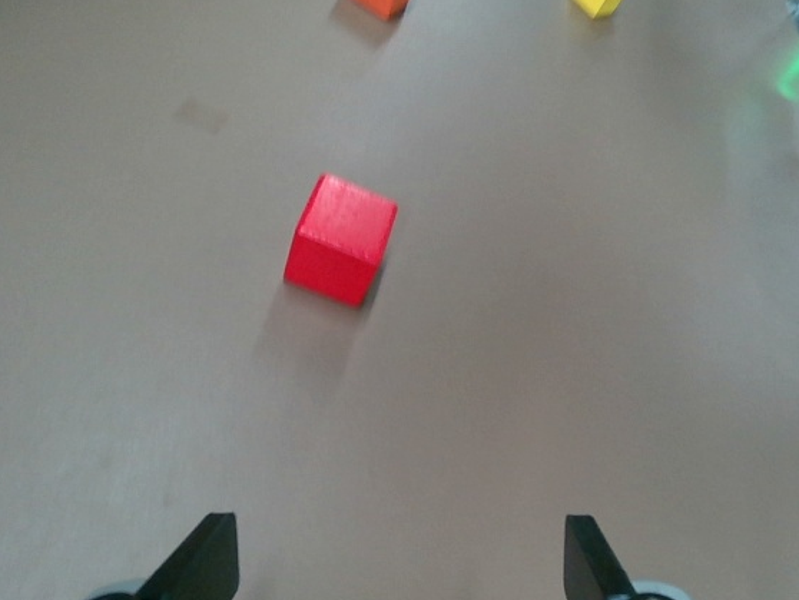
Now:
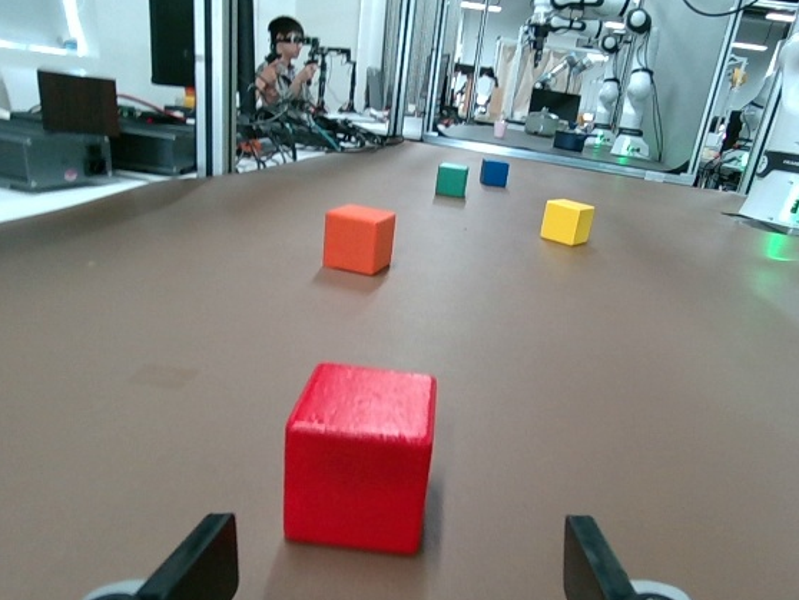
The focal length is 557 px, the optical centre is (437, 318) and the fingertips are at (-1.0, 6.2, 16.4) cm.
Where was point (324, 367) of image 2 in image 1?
[324, 178]
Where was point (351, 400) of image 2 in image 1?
[337, 214]
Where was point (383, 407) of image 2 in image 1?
[357, 226]
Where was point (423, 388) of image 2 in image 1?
[385, 214]
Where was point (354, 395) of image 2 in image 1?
[340, 210]
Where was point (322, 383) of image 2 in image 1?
[321, 194]
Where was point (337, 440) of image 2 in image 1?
[324, 247]
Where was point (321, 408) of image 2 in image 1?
[318, 217]
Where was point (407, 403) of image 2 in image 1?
[372, 225]
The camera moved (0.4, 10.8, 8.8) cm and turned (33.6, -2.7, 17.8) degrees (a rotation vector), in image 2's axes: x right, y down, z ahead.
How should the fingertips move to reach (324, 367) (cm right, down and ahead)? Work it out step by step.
Match in image 1: (324, 178)
Lens distortion: small
Corrected for the turn = (324, 178) rotated by (-33.6, 2.7, -17.8) degrees = (361, 550)
Shift in y = 550 - 367 = 183 px
Pixels from centre = 550 - 318 = 232 px
Depth = (focal length · move down - pixels from centre · move ahead) / shift = (557 · 10.8 - 232 · 8.8) / 183 = (6015.6 - 2041.6) / 183 = 3974 / 183 = 21.7 cm
Right of the camera = (x - centre x) · depth / focal length = (324 - 437) · 21.7 / 557 = -4.4 cm
Down from the camera = (y - centre y) · depth / focal length = (367 - 318) · 21.7 / 557 = 1.9 cm
From the fingertips = (right, down, depth) - fingertips = (-4.4, 1.9, 21.7) - (-1.0, 6.2, 16.4) = (-3.4, -4.3, 5.3) cm
Between the fingers? no
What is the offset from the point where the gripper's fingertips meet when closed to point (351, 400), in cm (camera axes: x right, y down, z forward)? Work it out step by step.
Match in image 1: (337, 214)
Lens distortion: small
Corrected for the turn = (337, 214) rotated by (-33.6, 2.7, -17.8) degrees = (383, 584)
Shift in y = 584 - 400 = 184 px
Pixels from centre = 584 - 318 = 266 px
Depth = (focal length · move down - pixels from centre · move ahead) / shift = (557 · 10.8 - 266 · 8.8) / 184 = (6015.6 - 2340.8) / 184 = 3674.8 / 184 = 20.0 cm
Right of the camera = (x - centre x) · depth / focal length = (351 - 437) · 20.0 / 557 = -3.1 cm
Down from the camera = (y - centre y) · depth / focal length = (400 - 318) · 20.0 / 557 = 2.9 cm
From the fingertips = (right, down, depth) - fingertips = (-3.1, 2.9, 20.0) - (-1.0, 6.2, 16.4) = (-2.1, -3.3, 3.6) cm
Between the fingers? no
